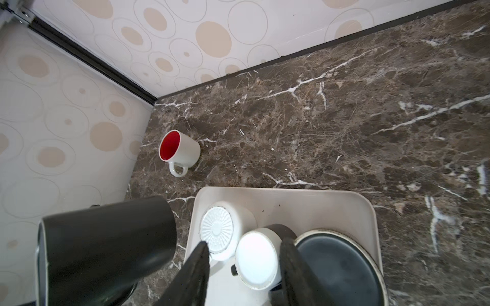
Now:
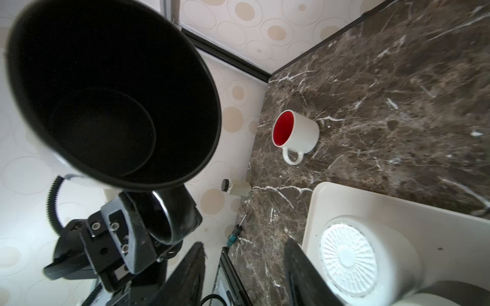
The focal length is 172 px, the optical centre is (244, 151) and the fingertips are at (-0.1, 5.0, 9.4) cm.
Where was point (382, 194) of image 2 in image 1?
[238, 187]
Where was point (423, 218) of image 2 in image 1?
[256, 196]
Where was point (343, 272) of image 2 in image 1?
[215, 239]
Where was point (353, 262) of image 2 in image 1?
[220, 231]
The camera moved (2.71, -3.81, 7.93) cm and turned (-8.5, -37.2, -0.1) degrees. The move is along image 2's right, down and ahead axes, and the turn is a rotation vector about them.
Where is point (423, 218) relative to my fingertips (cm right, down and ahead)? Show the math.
In image 1: (256, 196)
Lens distortion: small
With the camera's turn undone = (256, 196) rotated by (8.5, 37.2, 0.1) degrees = (392, 179)
Disparity in y = 179 - 218 = -39 px
Pixels from centre = 179 - 151 = 28 px
Depth = (focal length * move down - pixels from centre * move ahead) / disparity = (172 * (-3.81) - 28 * 7.93) / (-39) = (-655.32 - 222.04) / (-39) = -877.36 / (-39) = 22.5 cm
Right of the camera: about 23.6 cm
Down from the camera: about 8.3 cm
From the fingertips = (right, down, depth) - fingertips = (23.6, 8.3, 22.5) - (-0.1, 5.0, 9.4) = (23.7, 3.3, 13.1) cm
If I closed now, would that point be between the fingertips? no
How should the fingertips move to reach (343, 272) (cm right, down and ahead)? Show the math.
In image 1: (215, 239)
Lens distortion: small
With the camera's turn undone = (215, 239) rotated by (8.5, 37.2, 0.1) degrees = (332, 216)
Disparity in y = 216 - 272 = -56 px
Pixels from centre = 216 - 151 = 65 px
Depth = (focal length * move down - pixels from centre * move ahead) / disparity = (172 * (-3.81) - 65 * 7.93) / (-56) = (-655.32 - 515.45) / (-56) = -1170.77 / (-56) = 20.9 cm
Right of the camera: about 12.1 cm
Down from the camera: about 13.9 cm
From the fingertips = (right, down, depth) - fingertips = (12.1, 13.9, 20.9) - (-0.1, 5.0, 9.4) = (12.2, 8.9, 11.5) cm
If I closed now, would that point be between the fingertips? no
